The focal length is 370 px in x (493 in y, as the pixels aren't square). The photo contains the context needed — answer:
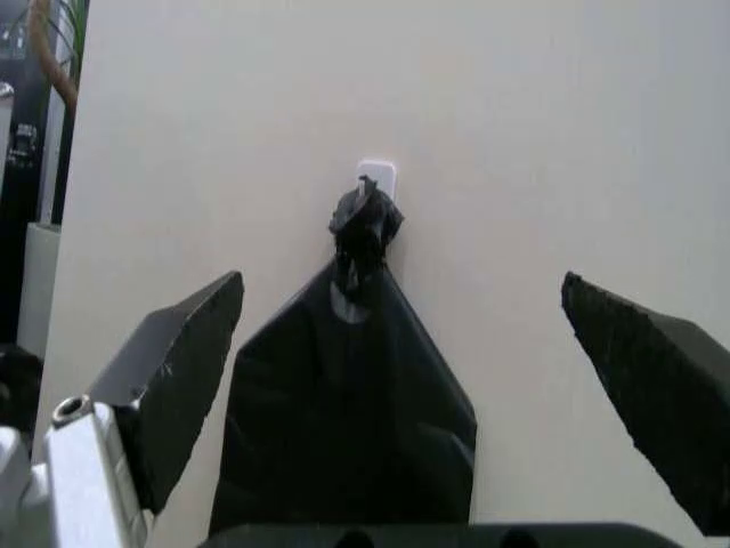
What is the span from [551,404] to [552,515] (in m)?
0.080

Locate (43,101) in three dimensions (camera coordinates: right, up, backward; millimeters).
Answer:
(-1042, 429, -1213)

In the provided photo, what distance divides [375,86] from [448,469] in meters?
0.340

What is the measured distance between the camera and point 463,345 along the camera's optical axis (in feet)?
1.311

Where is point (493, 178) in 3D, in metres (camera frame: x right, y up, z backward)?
(0.142, 0.078, -0.398)

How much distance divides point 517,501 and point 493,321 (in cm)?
13.6

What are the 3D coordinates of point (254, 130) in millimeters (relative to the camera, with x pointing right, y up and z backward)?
(-149, 152, -522)

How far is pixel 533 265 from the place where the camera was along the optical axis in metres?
0.378

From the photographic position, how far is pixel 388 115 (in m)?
0.448

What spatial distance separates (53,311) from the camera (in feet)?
2.187

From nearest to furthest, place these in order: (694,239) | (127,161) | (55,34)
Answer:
(694,239), (127,161), (55,34)

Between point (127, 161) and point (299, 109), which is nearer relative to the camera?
point (299, 109)

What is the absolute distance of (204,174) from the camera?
1.812ft

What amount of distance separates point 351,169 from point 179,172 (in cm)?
29.0

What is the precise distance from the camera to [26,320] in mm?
939

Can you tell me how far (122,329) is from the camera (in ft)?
1.966

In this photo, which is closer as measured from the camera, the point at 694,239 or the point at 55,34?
the point at 694,239

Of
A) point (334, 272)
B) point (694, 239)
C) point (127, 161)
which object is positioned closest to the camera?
point (694, 239)

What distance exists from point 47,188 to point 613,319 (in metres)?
1.527

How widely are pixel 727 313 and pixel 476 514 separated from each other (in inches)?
10.33

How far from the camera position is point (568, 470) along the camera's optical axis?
0.353m

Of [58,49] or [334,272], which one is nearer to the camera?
[334,272]

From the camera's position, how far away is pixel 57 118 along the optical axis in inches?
47.28
